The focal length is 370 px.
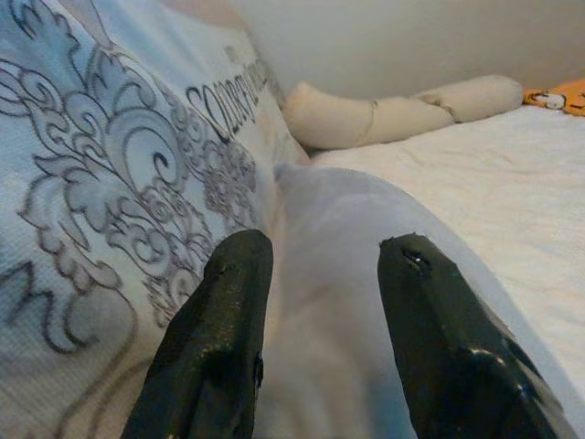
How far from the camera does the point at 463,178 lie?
79.0 cm

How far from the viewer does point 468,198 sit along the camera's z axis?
2.335 ft

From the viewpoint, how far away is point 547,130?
3.031 ft

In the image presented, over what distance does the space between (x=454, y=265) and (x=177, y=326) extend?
0.057 m

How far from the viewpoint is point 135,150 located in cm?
18.2

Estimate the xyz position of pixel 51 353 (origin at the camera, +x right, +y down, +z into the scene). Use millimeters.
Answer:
(-60, 32, 93)

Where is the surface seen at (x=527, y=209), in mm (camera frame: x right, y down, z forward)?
(389, -22, 634)

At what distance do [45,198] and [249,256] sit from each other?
74mm

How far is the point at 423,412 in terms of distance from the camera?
2.84 inches

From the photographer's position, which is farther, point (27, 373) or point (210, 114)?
point (210, 114)

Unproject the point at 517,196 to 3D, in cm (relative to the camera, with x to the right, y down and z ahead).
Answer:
(39.9, -4.8, 68.0)

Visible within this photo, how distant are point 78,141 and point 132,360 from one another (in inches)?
3.31

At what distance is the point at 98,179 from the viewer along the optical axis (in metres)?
0.145

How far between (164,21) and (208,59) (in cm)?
11.2

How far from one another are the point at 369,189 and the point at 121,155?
0.204 meters

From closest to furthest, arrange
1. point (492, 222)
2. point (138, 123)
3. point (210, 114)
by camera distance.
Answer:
point (138, 123) < point (210, 114) < point (492, 222)

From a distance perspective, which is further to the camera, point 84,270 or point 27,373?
point 84,270

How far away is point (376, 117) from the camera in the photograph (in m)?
1.097

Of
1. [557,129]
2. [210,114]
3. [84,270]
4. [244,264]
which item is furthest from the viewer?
[557,129]

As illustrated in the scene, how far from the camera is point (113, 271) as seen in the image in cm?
12.7

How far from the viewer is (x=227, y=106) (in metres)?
0.424

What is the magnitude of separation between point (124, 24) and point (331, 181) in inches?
8.02
